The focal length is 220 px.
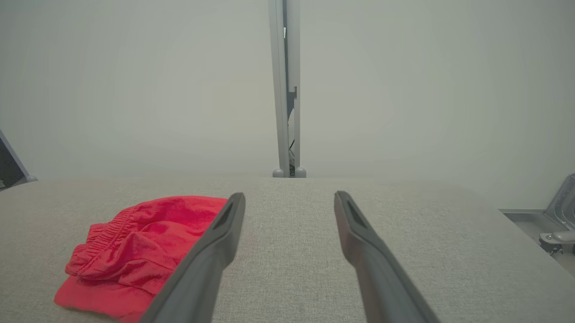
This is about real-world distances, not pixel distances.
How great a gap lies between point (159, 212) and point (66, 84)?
727 millimetres

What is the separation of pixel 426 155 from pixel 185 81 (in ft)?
2.56

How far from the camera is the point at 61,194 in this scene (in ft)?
1.42

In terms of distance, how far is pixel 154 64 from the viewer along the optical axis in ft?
2.05

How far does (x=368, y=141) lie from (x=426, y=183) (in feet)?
0.98

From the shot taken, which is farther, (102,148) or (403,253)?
(102,148)

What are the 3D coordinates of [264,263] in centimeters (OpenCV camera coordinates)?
(-2.6, 10.0, 26.4)

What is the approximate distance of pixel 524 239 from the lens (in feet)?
0.99

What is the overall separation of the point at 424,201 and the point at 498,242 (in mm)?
113

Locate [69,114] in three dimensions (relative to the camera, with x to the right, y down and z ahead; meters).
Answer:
(-0.709, -0.214, 0.702)

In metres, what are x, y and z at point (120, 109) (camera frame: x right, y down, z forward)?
(-0.528, -0.221, 0.694)

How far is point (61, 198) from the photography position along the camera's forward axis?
0.42m

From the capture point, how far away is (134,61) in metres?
0.62

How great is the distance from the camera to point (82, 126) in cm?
72.4

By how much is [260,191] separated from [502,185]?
0.86 m

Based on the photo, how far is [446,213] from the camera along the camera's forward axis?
0.35 meters

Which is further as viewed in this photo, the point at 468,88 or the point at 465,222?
the point at 468,88

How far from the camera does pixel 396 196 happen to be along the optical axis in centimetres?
39.4

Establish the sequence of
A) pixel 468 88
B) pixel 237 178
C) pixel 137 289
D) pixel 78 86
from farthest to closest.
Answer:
pixel 78 86
pixel 468 88
pixel 237 178
pixel 137 289

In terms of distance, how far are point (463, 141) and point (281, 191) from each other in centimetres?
63.7

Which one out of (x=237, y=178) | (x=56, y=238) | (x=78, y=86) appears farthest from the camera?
(x=78, y=86)

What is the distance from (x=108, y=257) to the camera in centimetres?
22.0

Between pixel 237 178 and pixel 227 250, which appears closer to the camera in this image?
pixel 227 250
